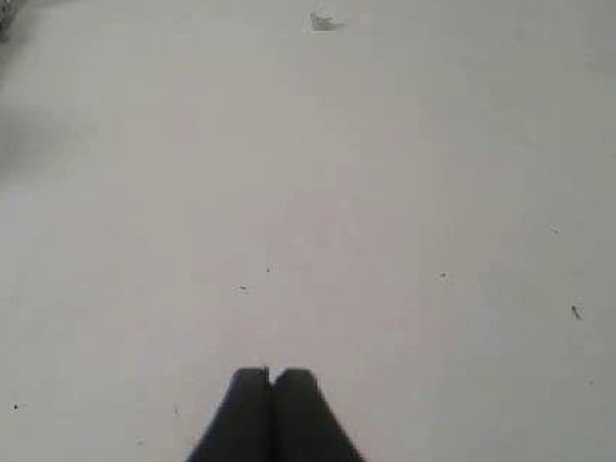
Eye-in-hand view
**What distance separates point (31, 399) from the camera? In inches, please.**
About 10.8 inches.

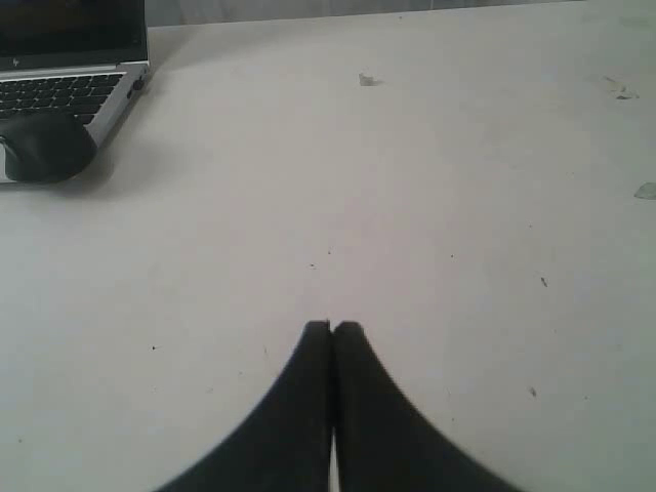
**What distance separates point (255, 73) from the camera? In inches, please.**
About 22.0 inches.

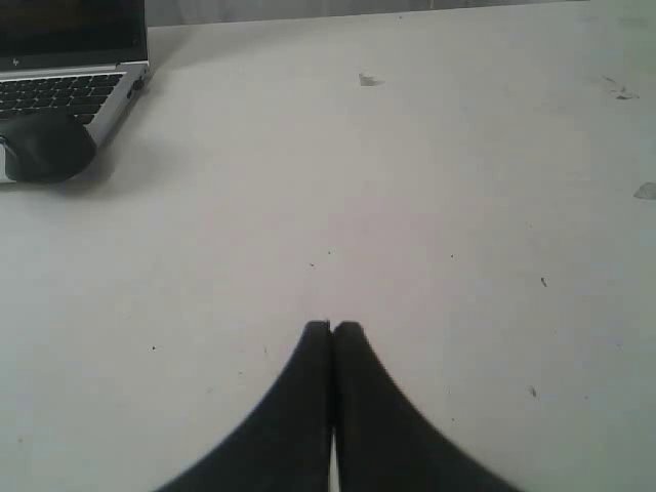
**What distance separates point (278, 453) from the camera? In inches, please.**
About 2.7 inches.

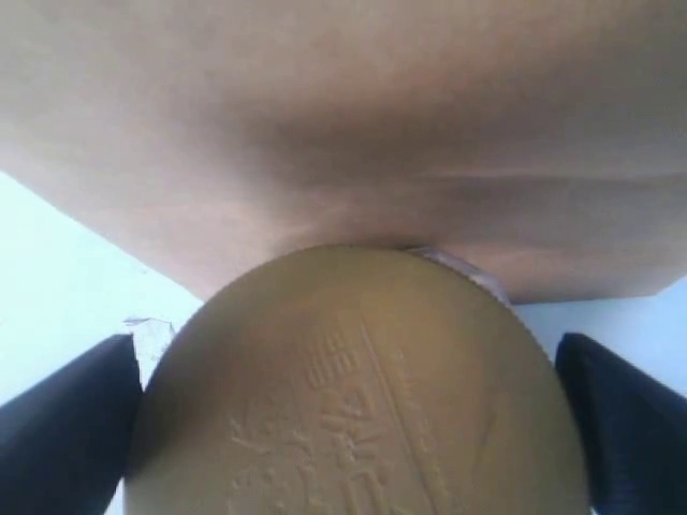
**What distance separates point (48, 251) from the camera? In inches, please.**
About 12.0 inches.

